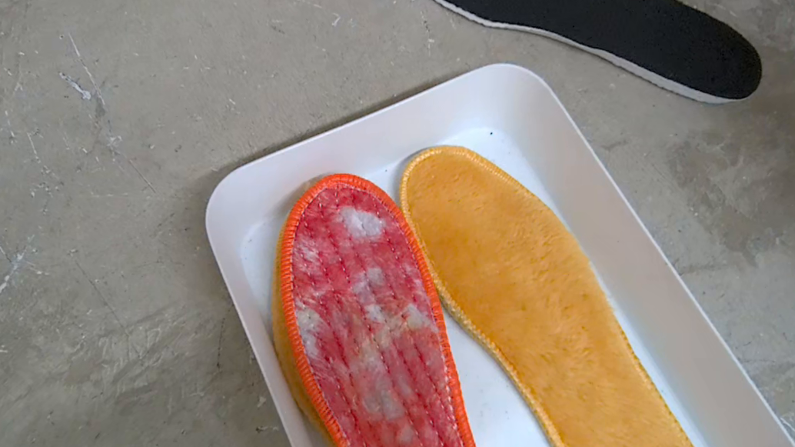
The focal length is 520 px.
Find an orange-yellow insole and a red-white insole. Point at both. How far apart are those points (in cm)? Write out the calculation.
Orange-yellow insole: pixel (552, 336), depth: about 25.2 cm
Red-white insole: pixel (384, 375), depth: about 23.2 cm
Gap across the image: about 8.4 cm
Depth gap = 25.2 - 23.2 = 2.0 cm
Distance = sqrt(gap across the image^2 + depth gap^2) = sqrt(8.4^2 + 2.0^2) = 8.6 cm
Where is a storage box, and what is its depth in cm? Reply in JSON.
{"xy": [513, 91], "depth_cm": 28.0}
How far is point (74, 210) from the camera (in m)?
0.275
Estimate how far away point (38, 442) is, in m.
0.235
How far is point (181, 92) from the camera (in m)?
0.305
